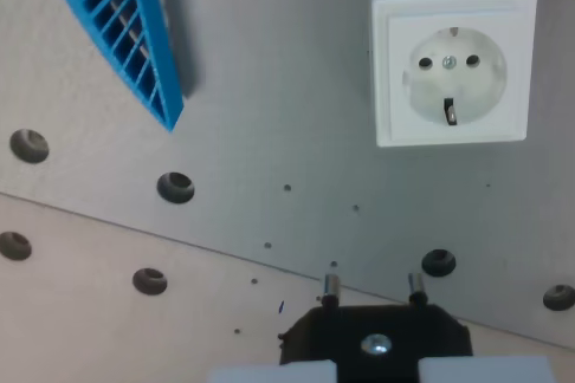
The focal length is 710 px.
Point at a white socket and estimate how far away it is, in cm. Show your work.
Position in the image: (453, 24)
Edges: (371, 56), (531, 49)
Apparent size = √((531 - 371)² + (56 - 49)²) = 160 px
True size ≈ 6.0 cm
Depth = focal length × true size / apparent size = 710 × 6.0 / 160 = 26.6 cm
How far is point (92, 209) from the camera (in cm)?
36.4
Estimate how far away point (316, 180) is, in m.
0.353
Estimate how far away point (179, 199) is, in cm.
36.0
